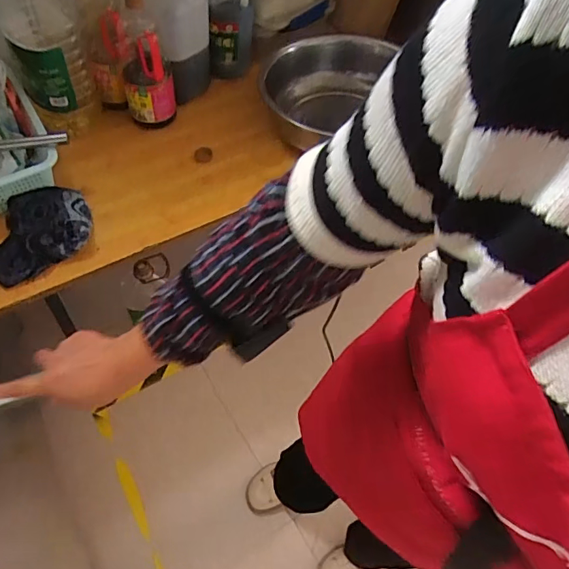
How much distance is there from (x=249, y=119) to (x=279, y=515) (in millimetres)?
1053

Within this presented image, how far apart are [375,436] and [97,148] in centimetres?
81.2

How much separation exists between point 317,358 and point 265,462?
34.2cm

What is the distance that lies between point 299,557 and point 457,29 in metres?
1.344

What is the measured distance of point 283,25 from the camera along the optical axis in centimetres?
116.8

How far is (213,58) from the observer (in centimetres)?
109.0

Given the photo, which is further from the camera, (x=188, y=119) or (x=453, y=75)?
(x=188, y=119)

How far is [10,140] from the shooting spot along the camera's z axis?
0.830m

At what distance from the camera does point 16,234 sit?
790 mm

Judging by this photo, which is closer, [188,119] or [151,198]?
[151,198]

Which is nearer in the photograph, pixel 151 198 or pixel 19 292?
pixel 19 292

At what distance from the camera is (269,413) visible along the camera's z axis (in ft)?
4.675

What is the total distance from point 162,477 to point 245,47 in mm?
1170

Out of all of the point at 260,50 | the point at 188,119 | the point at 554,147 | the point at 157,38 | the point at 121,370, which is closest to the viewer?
the point at 554,147

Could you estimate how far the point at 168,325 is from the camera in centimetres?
43.4

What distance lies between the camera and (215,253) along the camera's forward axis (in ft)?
1.331

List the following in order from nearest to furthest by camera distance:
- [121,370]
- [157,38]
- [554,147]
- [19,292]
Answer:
[554,147] → [121,370] → [19,292] → [157,38]

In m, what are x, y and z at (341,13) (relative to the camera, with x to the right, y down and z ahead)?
(0.157, -0.760, 1.300)

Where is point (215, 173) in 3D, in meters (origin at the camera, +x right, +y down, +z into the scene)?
(-0.153, -0.244, 1.002)

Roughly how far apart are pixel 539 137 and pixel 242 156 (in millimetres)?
875

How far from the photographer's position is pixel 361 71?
112.0 centimetres

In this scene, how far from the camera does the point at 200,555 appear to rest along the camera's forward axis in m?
1.234

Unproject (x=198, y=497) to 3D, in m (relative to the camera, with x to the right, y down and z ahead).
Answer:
(-0.244, 0.595, 1.307)
